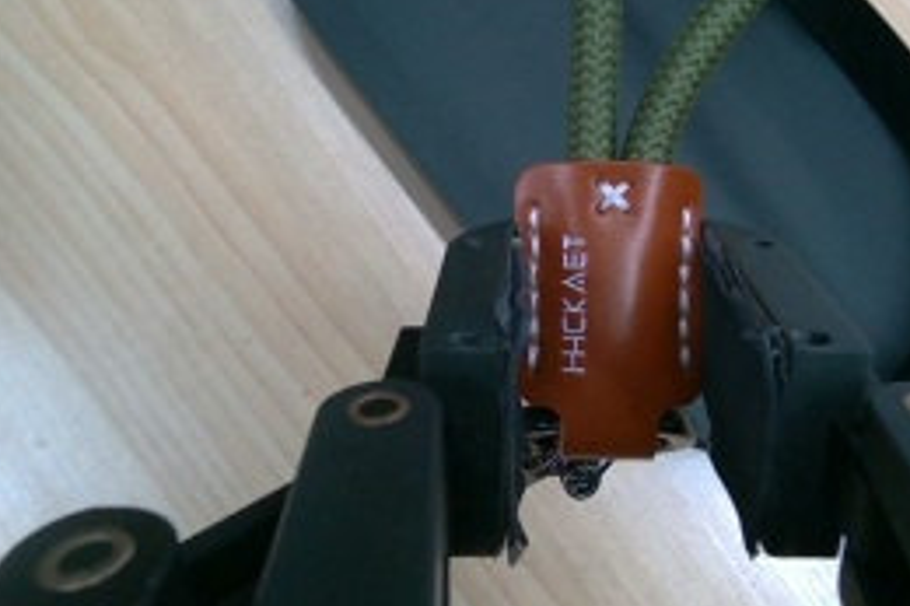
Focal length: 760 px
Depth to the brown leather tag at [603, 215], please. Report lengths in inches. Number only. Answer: 3.3
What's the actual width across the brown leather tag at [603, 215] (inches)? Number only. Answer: 0.8
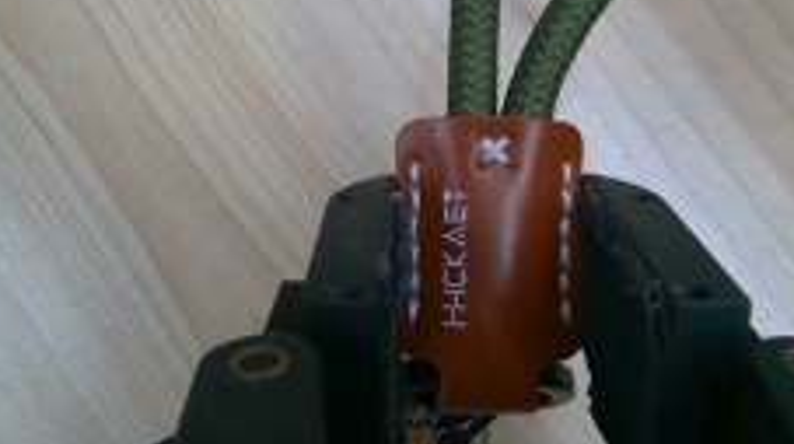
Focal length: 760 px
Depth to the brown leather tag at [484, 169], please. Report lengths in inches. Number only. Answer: 3.3
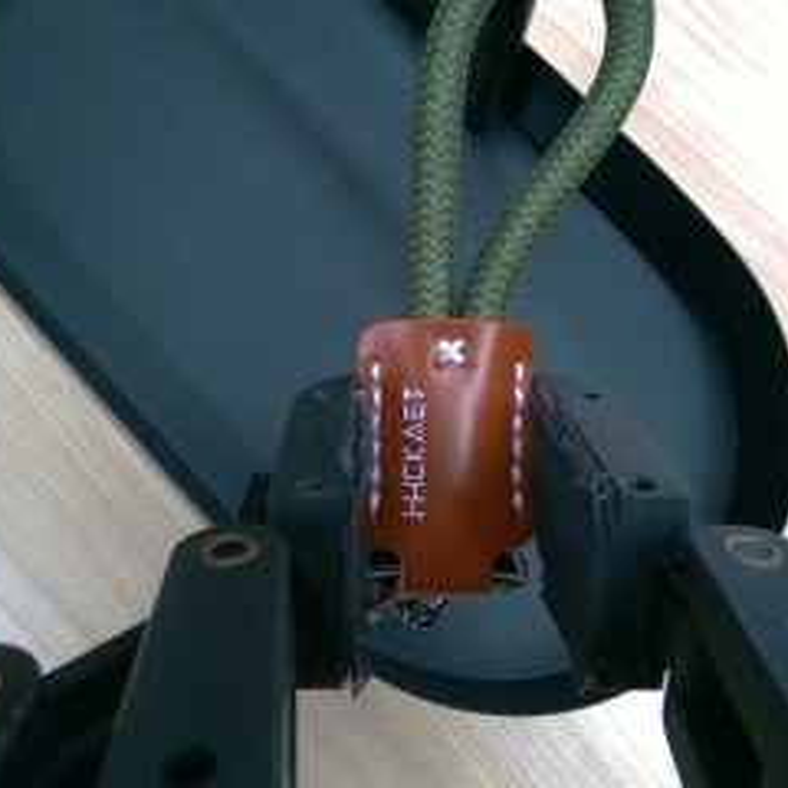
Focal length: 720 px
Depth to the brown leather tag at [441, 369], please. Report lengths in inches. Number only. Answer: 3.3
